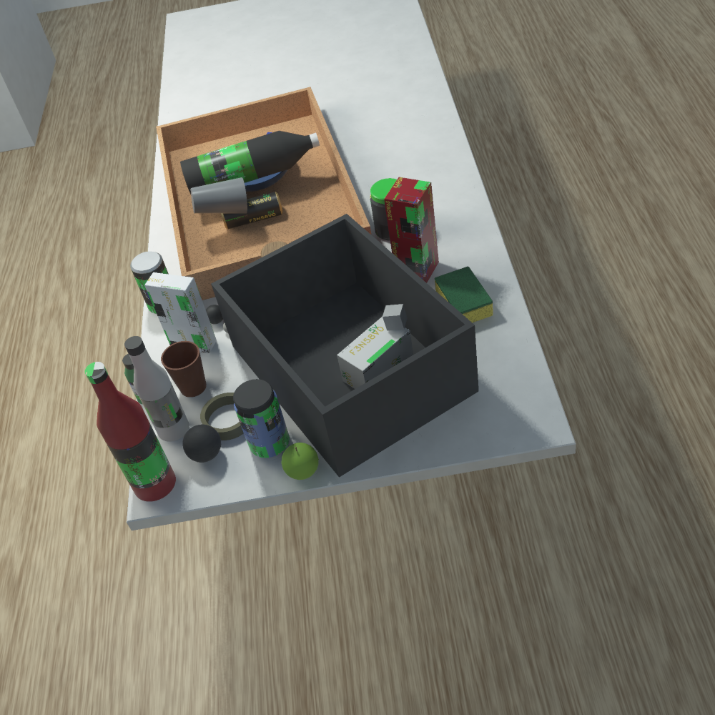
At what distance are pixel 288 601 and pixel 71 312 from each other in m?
1.36

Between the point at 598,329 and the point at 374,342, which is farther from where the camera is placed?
the point at 598,329

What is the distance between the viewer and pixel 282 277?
1721 millimetres

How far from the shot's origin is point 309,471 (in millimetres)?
1496

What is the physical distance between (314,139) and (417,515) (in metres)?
0.95

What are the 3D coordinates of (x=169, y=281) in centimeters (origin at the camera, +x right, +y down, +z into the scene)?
(-35.1, -14.2, 166.7)

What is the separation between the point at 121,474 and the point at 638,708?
1.44 meters

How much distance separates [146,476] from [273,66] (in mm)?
1439

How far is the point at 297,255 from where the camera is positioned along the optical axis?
1.71m

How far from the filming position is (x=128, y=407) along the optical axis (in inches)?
55.29

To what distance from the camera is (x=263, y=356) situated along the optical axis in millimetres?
1564

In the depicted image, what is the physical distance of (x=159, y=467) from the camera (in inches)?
59.10

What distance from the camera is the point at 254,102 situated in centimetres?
224.4

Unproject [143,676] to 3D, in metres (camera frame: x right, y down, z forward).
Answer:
(-0.495, 0.736, 2.065)

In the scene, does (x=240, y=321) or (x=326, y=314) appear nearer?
(x=240, y=321)

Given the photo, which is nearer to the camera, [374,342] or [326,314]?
[374,342]

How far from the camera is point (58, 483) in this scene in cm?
248.6

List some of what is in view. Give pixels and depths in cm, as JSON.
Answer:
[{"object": "sponge", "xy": [465, 294], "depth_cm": 172.4}, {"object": "bottle", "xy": [156, 392], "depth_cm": 153.2}]
